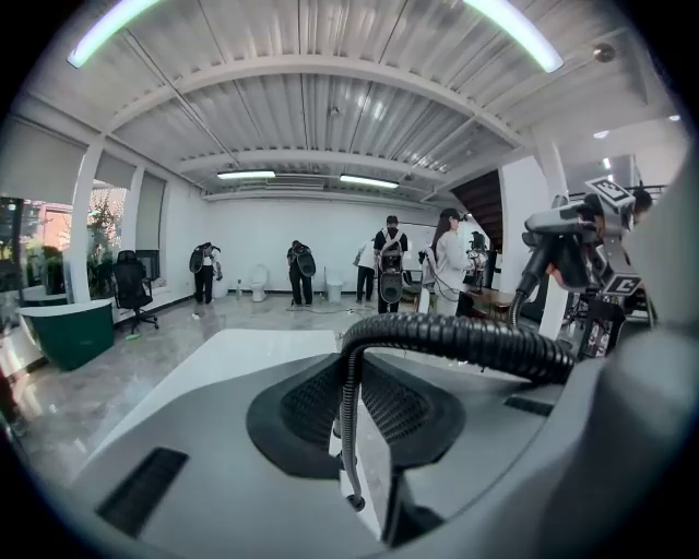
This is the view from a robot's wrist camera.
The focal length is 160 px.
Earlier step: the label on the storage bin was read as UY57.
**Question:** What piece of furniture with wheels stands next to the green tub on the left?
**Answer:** Chair

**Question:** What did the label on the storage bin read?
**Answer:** UY57

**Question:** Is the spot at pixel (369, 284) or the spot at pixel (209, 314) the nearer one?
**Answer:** the spot at pixel (209, 314)

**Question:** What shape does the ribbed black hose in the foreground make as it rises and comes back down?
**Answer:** A bent arch

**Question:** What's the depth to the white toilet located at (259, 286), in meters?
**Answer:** 3.3 m

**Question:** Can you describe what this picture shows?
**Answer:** A fisheye view from a robot shows a bright white room with several people standing, some wearing backpack-like gear, along with toilets, a green tub and an office chair.

